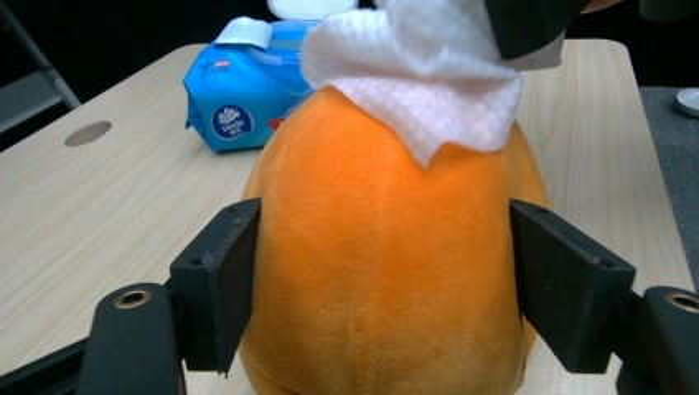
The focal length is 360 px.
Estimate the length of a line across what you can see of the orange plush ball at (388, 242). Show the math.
Actual size: about 5.9 cm
Edge pixels: (260, 239), (512, 245)
Apparent size = sqrt((512 - 260)^2 + (245 - 239)^2) = 252 px
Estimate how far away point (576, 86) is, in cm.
30.8
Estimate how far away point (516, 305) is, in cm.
8.2
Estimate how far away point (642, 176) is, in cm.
22.2
